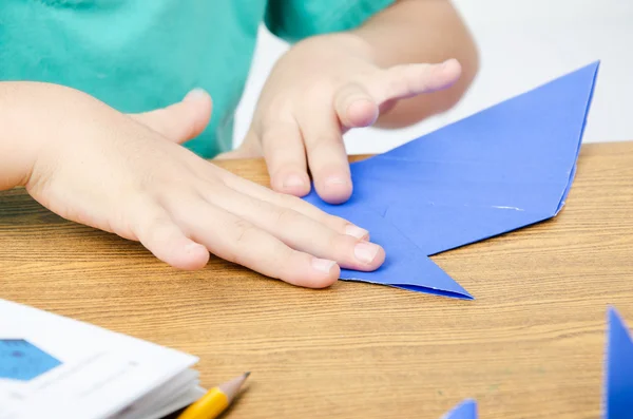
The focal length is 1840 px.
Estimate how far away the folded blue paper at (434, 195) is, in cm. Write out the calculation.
Endpoints: (304, 199), (596, 75)
Actual size ~ 11.4 cm
Size in the image = sqrt((596 - 304)**2 + (199 - 75)**2) = 317 px
Distance = focal length * actual size / size in the image = 1840 * 11.4 / 317 = 66.2 cm
